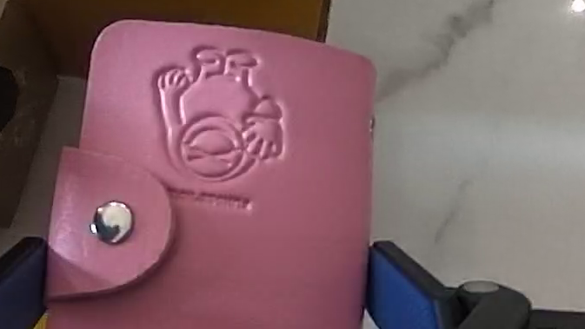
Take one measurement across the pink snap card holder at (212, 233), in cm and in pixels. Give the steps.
Real size: about 6.6 cm
Edges: (51, 223), (367, 251)
Size in pixels = sqrt((367 - 51)^2 + (251 - 223)^2) = 317 px
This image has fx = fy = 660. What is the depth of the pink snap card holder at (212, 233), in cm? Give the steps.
Depth = focal length * real size / size in pixels = 660 * 6.6 / 317 = 13.7 cm
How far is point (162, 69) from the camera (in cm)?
14.2
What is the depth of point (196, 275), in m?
0.127
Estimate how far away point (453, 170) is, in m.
0.215
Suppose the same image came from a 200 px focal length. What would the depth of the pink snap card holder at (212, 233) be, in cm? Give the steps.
Depth = focal length * real size / size in pixels = 200 * 6.6 / 317 = 4.2 cm
